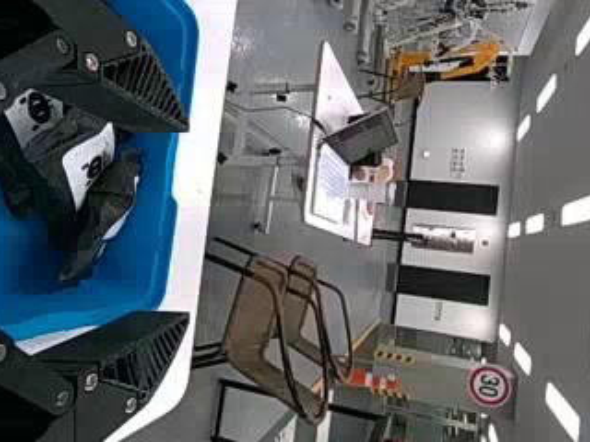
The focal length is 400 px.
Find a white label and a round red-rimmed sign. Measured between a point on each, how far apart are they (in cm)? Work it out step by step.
White label: at (89, 159), depth ~ 33.2 cm
Round red-rimmed sign: at (491, 389), depth ~ 446.5 cm
Gap in the image plane ~ 283.4 cm
Depth gap = 446.5 - 33.2 = 413.3 cm
Total distance = sqrt(gap in the image plane**2 + depth gap**2) = sqrt(283.4**2 + 413.3**2) = 501.1 cm
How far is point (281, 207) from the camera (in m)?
2.90
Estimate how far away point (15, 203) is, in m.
0.33
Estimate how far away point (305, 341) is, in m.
2.04
